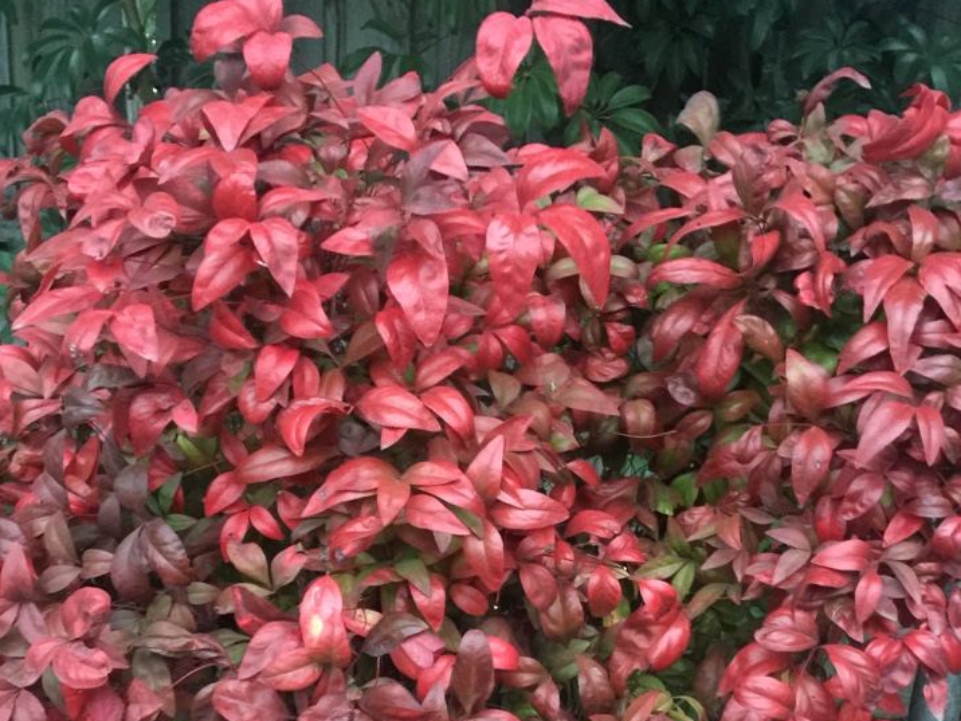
What's the span of the red leaf located at (513, 257) along its longest direction? Roughly is fine. Answer in a sentence.
I'd put the red leaf located at (513, 257) at 7 cm.

The red leaf located at (513, 257) — how wide is it in reality? Roughly is fine. Answer in a sentence.
I'd put it at 3 cm.

Could you tell me how far apart the pointed red leaf located at (572, 0) and the red leaf located at (513, 257) really are? Roughly is fine. Tell me briefly.
14 cm

